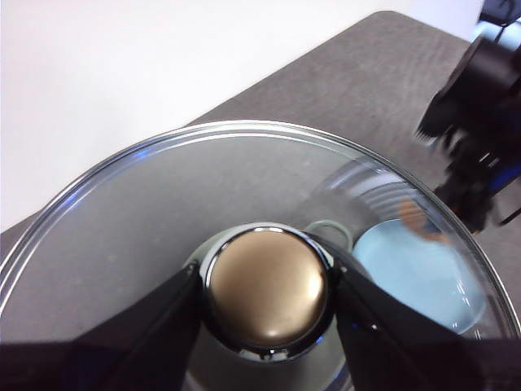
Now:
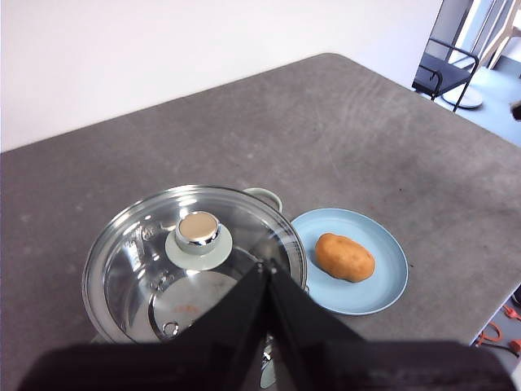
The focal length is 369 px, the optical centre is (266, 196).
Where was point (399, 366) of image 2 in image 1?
on the gripper
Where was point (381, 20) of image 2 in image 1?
out of view
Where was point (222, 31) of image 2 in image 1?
[264, 22]
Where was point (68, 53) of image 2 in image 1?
[121, 86]
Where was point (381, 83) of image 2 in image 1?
[444, 42]
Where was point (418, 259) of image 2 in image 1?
[501, 264]
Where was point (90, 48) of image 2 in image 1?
[140, 76]
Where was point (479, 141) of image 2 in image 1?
out of view
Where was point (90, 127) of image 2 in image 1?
hidden
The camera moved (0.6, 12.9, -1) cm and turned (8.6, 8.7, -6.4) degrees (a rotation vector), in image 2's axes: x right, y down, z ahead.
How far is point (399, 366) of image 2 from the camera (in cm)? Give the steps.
In image 1: it moves with the camera, so can't triangulate
Depth by eye ≈ 5.3 cm
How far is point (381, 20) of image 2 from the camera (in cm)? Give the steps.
In image 1: out of view, so can't triangulate
Depth by eye ≈ 133.2 cm
